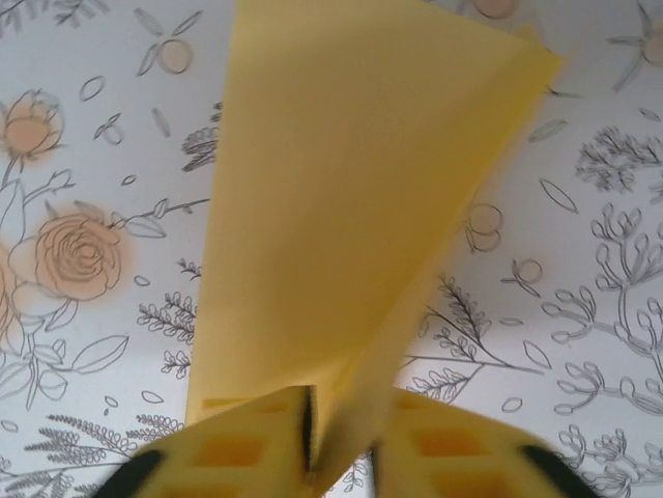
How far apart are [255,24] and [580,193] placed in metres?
0.103

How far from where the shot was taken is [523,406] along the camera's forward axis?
12.3 cm

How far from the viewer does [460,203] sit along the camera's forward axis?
115 millimetres

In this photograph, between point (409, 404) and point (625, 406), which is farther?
point (625, 406)

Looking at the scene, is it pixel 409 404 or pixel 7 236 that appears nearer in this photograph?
pixel 409 404

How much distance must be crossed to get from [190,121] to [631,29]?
4.90 inches

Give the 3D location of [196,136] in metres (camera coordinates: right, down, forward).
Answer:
(-0.040, -0.032, 0.115)

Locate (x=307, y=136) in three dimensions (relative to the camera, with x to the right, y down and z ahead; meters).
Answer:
(-0.008, -0.031, 0.112)

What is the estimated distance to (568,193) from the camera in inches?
4.52

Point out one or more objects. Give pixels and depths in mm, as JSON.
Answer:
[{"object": "folded paper", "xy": [353, 209], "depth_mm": 114}]

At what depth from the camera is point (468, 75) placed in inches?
4.29

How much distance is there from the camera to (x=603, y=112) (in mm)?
112

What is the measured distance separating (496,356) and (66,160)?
0.140 m

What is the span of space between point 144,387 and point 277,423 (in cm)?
7.4

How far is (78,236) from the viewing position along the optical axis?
120 mm

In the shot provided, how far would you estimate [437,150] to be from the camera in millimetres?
111

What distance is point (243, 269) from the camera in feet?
0.387

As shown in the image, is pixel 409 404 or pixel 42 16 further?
pixel 42 16
